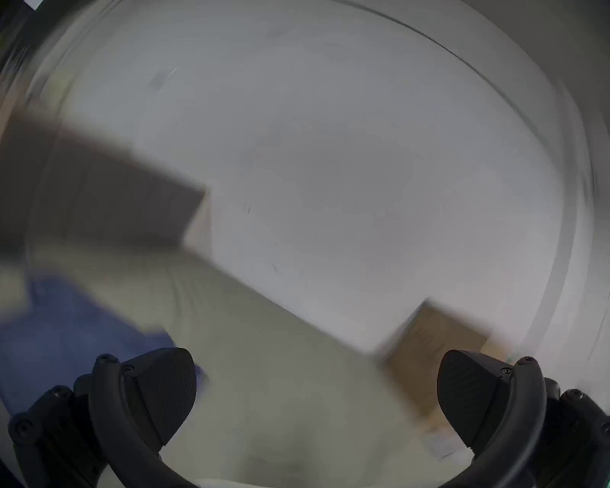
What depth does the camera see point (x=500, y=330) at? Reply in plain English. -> It's about 1.20 meters away.
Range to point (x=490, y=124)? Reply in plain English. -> That's 1.22 meters.
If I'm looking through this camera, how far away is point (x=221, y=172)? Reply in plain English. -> 1.24 meters, roughly.
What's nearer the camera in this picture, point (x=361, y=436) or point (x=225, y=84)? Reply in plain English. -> I'd say point (x=361, y=436).
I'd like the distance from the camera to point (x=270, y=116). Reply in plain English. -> Close to 1.24 meters.
